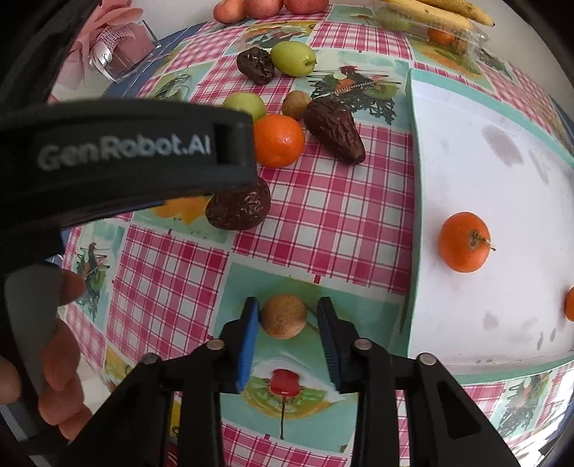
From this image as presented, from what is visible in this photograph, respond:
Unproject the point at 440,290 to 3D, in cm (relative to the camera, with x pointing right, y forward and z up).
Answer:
(9.6, 11.1, -2.7)

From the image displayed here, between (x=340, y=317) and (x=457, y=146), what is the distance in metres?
0.162

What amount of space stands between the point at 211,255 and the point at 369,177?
12.1 cm

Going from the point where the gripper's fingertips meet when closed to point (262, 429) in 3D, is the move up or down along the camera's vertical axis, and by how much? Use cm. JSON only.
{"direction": "down", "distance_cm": 8.8}

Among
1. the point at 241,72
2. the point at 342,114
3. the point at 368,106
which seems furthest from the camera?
the point at 241,72

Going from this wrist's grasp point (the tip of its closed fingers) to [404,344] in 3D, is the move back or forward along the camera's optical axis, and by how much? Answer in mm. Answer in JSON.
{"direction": "back", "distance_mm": 38}

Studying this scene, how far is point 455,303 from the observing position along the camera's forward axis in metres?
0.106

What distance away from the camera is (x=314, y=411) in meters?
0.111

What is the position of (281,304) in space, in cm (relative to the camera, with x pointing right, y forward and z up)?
(-0.3, 11.4, -3.0)

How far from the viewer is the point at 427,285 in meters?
0.113

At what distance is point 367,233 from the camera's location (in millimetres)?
130

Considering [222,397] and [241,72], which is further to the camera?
[241,72]

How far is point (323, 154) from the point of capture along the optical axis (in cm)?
14.7

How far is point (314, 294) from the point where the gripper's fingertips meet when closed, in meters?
0.018

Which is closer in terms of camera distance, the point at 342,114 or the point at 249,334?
the point at 249,334

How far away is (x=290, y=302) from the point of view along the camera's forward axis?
11.4cm

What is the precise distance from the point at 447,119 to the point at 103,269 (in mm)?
362

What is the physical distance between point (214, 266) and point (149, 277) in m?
0.065

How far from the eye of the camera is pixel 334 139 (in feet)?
0.418

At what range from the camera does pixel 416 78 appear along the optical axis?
122 mm

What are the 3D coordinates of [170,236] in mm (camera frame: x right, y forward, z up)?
(-92, 159, 8)

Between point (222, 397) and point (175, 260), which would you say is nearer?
point (222, 397)

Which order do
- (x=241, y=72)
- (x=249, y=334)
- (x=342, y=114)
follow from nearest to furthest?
(x=249, y=334), (x=342, y=114), (x=241, y=72)

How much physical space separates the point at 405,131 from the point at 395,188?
0.181 feet

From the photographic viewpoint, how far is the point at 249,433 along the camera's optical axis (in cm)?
11.2

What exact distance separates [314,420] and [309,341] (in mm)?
58

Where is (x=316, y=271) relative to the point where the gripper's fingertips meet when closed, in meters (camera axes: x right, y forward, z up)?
(0.017, 0.003, 0.022)
